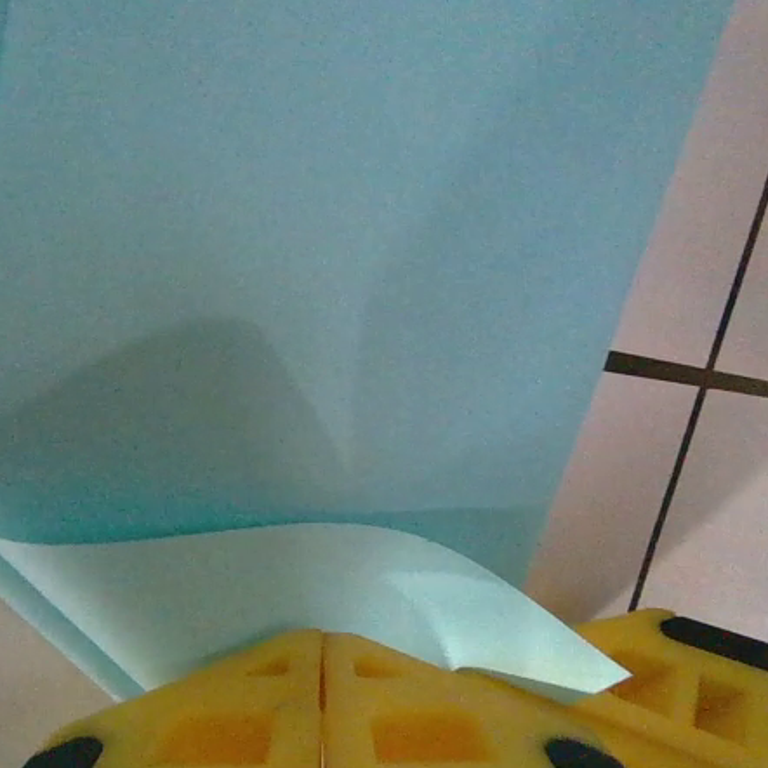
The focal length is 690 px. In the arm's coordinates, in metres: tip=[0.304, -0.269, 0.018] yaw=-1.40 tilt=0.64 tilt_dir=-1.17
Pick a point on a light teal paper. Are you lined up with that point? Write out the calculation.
Light teal paper: at (303, 252)
Spot straight below the gripper: (285, 632)
Gap right in the image ≈ 0.003 m
Gap up in the image ≈ 0.054 m
Image right, in the arm's axes = (cos(yaw), sin(yaw)) = (cos(-1.40), sin(-1.40)) = (0.170, -0.985)
Image up, in the arm's axes = (-sin(yaw), cos(yaw)) = (0.985, 0.170)
Move = gap right × image right + gap up × image up = 0.003 × (0.170, -0.985) + 0.054 × (0.985, 0.170) = (0.054, 0.006) m
Target = tip + move = (0.304, -0.269) + (0.054, 0.006) = (0.358, -0.263) m
Length of the move = √(0.054² + 0.006²) = 0.054 m
Lined up (within 0.02 m)? 0.054 ≥ 0.02, so no
